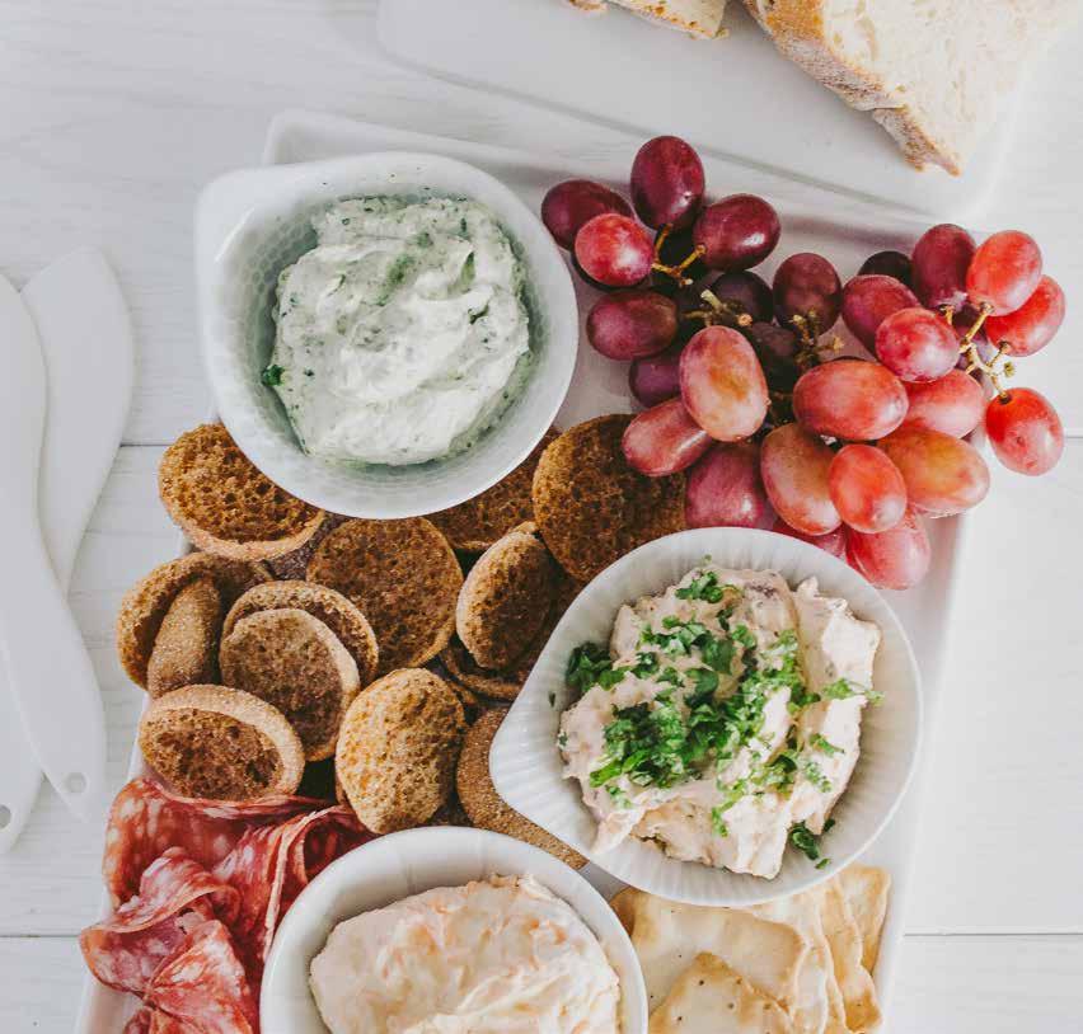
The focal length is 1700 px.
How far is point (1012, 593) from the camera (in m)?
0.466
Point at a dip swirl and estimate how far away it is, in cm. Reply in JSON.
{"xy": [398, 329], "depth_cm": 39.0}
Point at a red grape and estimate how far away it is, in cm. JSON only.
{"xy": [851, 400], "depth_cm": 39.6}
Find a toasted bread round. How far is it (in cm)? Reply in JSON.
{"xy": [600, 498], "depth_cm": 43.6}
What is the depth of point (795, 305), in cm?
42.4
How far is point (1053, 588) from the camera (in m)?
0.466
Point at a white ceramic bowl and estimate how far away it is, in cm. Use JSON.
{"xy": [596, 616], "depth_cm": 41.5}
